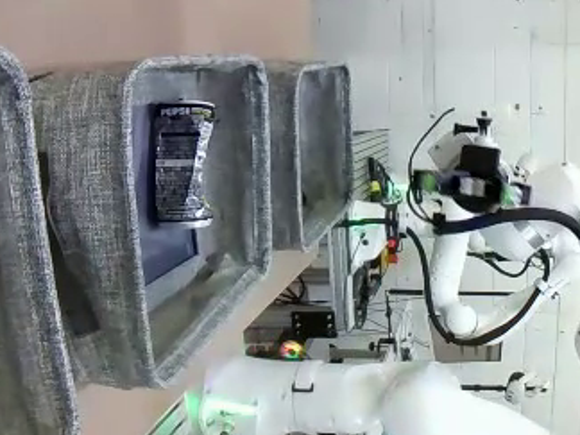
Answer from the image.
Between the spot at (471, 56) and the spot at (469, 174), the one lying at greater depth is the spot at (471, 56).
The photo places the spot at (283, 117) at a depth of 2.4ft.
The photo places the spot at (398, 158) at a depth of 10.9ft.
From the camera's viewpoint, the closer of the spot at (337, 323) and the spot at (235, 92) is the spot at (235, 92).
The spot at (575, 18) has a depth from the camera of 9.7ft.
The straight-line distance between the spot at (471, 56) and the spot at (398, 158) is 2.1ft.
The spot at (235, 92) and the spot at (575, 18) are 9.4ft apart.
